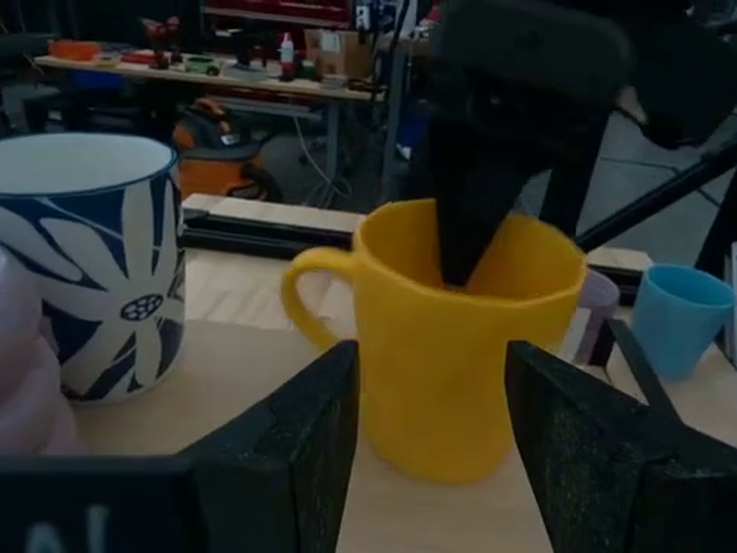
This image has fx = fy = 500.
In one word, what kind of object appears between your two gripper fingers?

Mug

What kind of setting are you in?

A cluttered workshop or lab

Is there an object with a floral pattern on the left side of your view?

Yes, there is.

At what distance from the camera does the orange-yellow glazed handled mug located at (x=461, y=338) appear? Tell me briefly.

Around 16.0cm.

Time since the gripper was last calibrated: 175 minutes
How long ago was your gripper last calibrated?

It was last calibrated 175 minutes ago.

